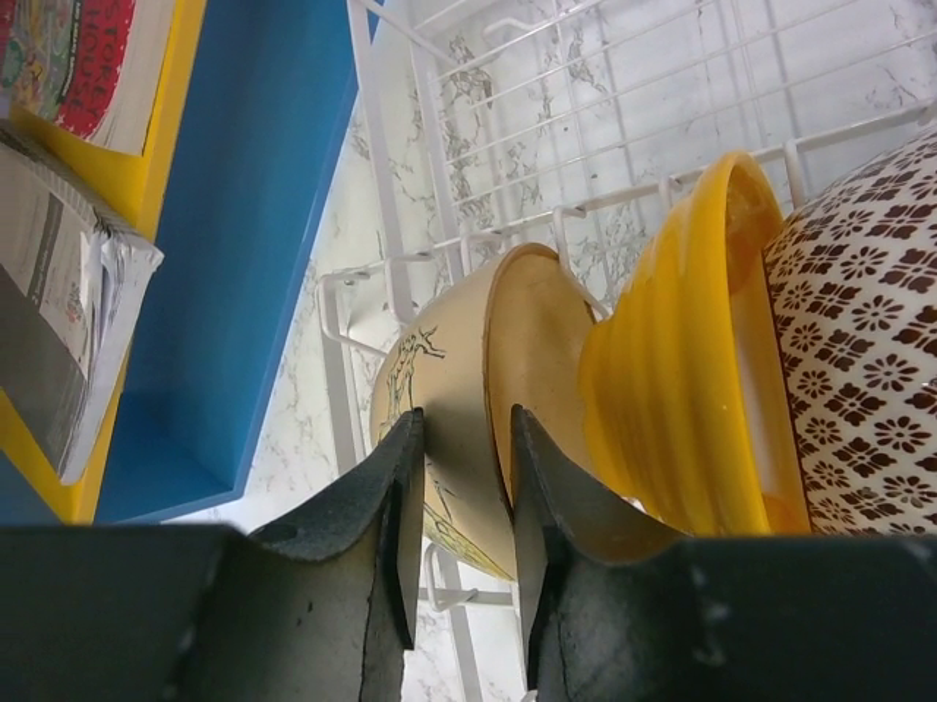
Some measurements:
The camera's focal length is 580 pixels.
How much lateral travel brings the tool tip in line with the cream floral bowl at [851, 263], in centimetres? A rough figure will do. Should be 7 centimetres to the right.
